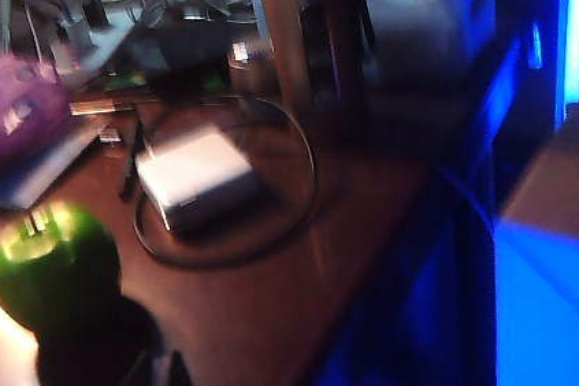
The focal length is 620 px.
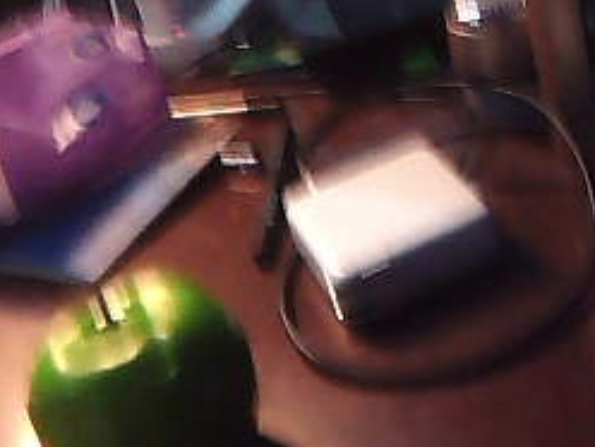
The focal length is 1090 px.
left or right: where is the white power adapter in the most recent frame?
right
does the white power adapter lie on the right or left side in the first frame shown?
left
